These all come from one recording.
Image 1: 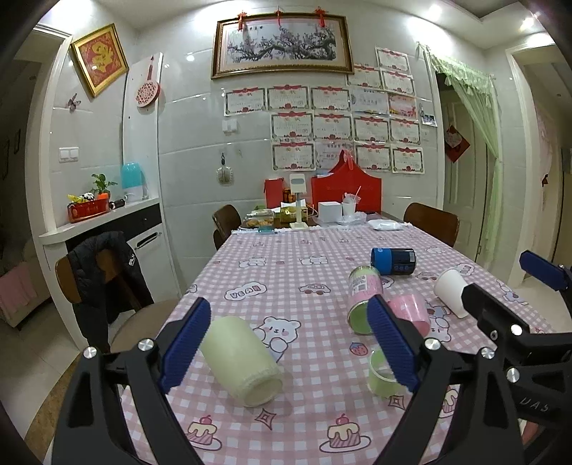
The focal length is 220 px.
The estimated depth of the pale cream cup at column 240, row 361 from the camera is 206 mm.
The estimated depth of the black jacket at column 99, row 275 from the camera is 647 mm.
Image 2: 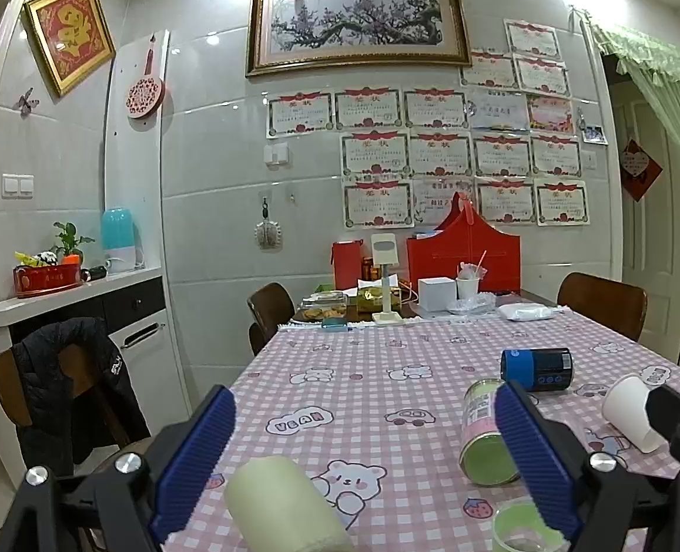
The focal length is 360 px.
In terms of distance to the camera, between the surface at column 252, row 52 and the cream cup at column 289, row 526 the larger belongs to the surface at column 252, row 52.
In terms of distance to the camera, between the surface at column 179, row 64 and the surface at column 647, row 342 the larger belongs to the surface at column 647, row 342.
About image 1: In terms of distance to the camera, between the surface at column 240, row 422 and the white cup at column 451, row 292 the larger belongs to the white cup at column 451, row 292.
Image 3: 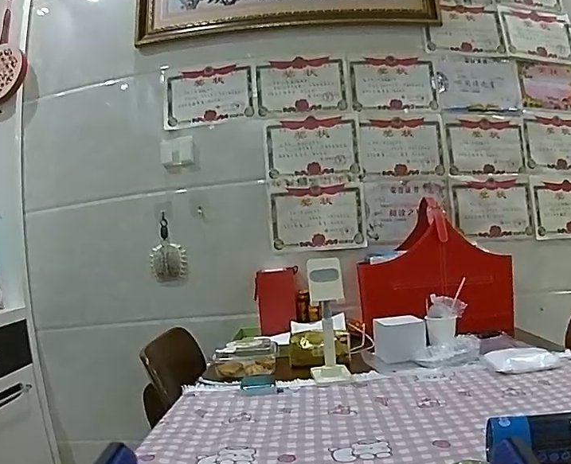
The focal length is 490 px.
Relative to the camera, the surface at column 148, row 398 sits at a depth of 950 mm.
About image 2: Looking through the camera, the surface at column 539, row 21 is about 1232 mm away.
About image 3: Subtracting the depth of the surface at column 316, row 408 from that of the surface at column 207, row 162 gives 718 mm.
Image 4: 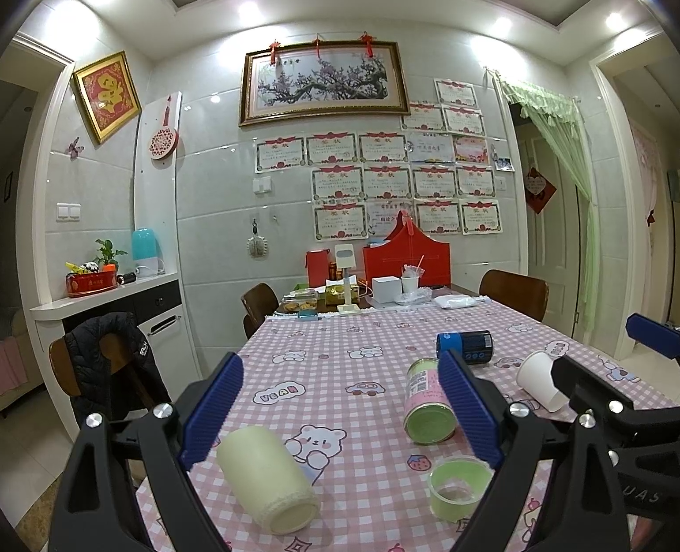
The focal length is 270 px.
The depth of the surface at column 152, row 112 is 1235 mm.
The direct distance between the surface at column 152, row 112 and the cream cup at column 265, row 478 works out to 2024 mm.
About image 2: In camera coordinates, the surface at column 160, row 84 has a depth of 1340 mm.
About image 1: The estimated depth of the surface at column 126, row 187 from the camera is 1188 mm.
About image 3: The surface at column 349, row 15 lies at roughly 1441 mm from the camera.
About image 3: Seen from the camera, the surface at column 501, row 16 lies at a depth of 1434 mm.
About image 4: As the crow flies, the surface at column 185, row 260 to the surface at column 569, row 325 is 2964 mm.
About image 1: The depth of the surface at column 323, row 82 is 1178 mm.
